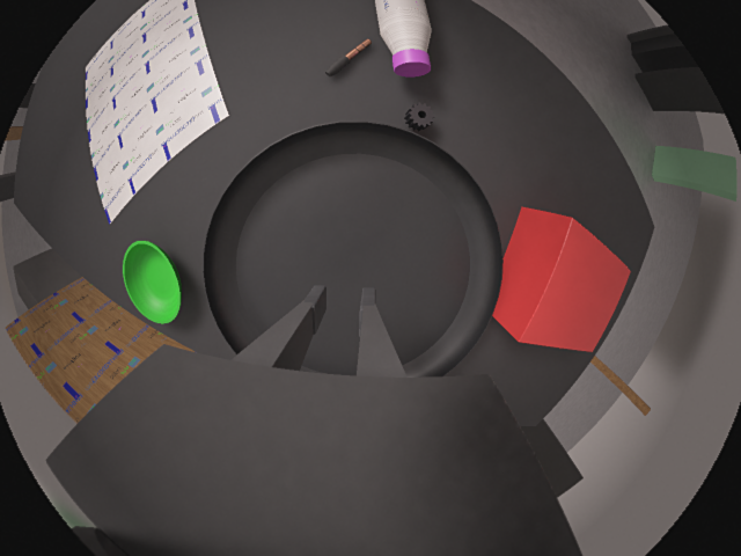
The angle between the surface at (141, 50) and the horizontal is 0 deg.
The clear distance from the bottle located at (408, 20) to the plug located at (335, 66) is 1 centimeter.
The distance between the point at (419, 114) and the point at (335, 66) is 8 centimeters.
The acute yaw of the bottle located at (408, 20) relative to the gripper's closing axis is 82 deg.
